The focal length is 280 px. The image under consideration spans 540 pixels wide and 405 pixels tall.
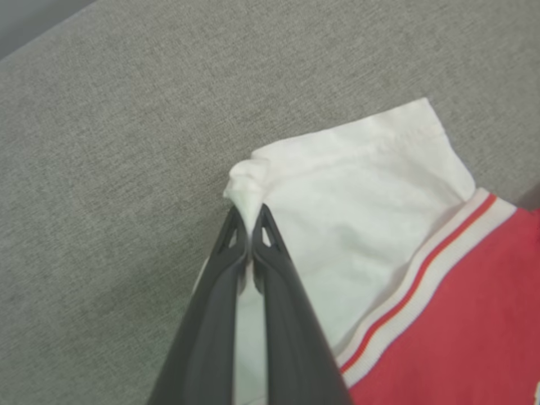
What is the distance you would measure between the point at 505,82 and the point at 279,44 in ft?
0.382

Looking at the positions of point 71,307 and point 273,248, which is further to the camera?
point 71,307

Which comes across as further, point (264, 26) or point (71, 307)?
point (264, 26)

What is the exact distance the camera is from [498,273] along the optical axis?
13.2 cm

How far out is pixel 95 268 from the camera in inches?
4.60

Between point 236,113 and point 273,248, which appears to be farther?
point 236,113

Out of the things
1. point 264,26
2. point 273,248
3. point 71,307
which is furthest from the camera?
point 264,26

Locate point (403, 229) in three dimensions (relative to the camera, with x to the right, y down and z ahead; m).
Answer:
(0.060, 0.012, 0.132)

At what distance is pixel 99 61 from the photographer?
0.416 ft

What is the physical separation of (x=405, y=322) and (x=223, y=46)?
0.505 feet

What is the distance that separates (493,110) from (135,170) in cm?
17.8

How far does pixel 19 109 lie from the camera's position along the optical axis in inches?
4.77

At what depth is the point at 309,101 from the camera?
13.3 centimetres

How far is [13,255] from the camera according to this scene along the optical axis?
113mm

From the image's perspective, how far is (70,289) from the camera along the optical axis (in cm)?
11.5

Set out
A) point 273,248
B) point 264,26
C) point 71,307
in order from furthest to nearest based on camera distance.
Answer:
point 264,26
point 71,307
point 273,248

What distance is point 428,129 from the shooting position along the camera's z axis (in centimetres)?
13.5

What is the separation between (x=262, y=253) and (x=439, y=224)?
0.317 feet

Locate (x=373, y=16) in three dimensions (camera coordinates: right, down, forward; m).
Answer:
(0.053, -0.095, 0.141)

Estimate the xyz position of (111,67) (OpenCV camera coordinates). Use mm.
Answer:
(-80, -68, 127)

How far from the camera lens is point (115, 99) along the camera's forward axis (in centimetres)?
12.4

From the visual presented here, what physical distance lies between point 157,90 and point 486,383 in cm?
21.0

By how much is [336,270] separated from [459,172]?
7.3 cm
